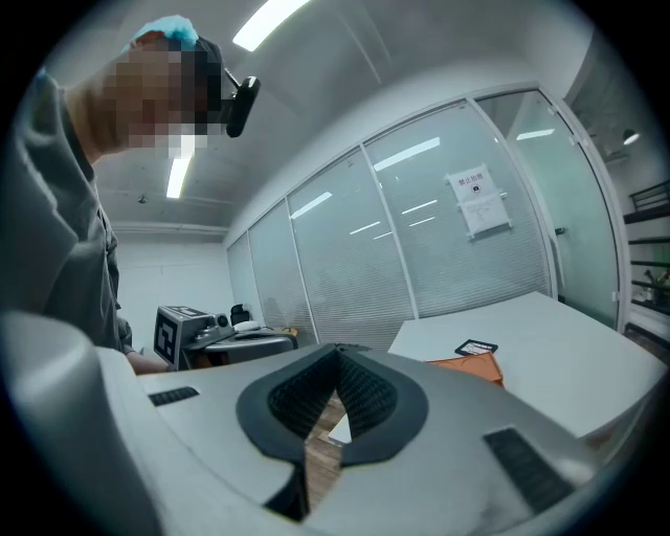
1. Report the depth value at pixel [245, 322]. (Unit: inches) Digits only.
56.5
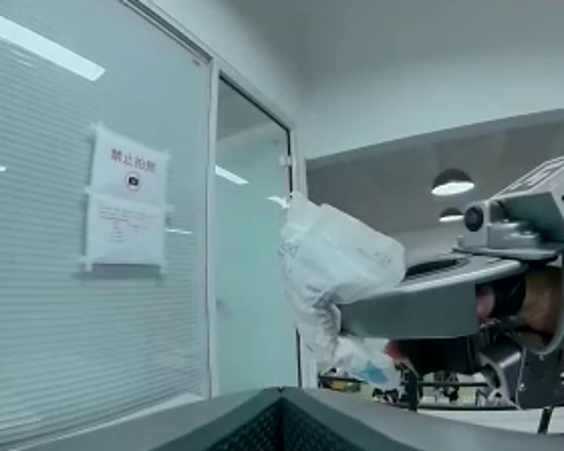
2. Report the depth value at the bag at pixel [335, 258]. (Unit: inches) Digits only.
6.1
